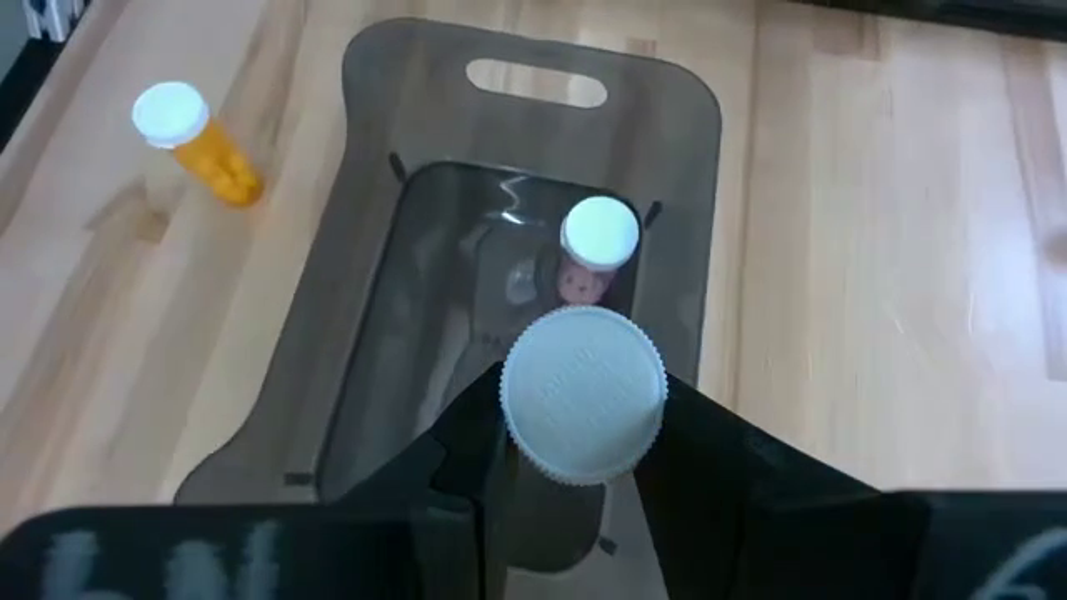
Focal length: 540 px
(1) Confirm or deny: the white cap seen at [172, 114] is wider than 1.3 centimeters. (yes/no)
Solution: yes
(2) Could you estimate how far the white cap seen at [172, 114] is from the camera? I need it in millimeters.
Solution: Relative to the camera, the white cap seen at [172, 114] sits at a depth of 212 millimeters.
